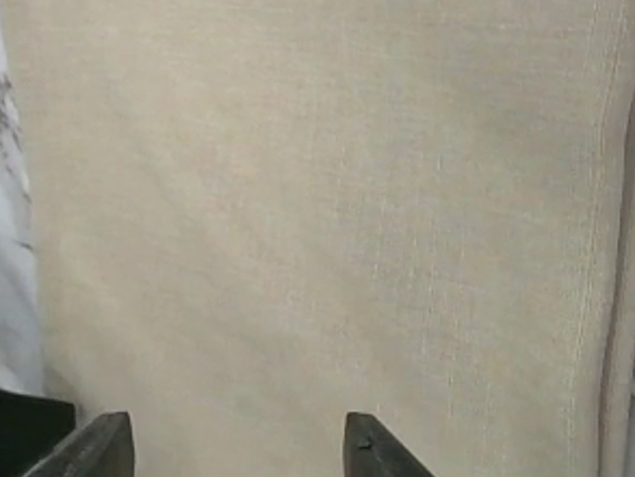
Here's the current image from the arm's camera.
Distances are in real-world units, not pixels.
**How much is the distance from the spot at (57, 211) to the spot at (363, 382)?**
16.0 centimetres.

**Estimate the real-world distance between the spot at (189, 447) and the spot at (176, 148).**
11.4 centimetres.

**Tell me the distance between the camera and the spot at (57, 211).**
35.4 centimetres.

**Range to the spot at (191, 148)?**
30.2 centimetres.

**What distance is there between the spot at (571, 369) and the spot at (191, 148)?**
15.0 centimetres.

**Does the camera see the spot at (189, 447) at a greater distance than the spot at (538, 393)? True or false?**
True.

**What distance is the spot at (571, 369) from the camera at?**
22.8 centimetres.

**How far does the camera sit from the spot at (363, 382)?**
27.1 centimetres.

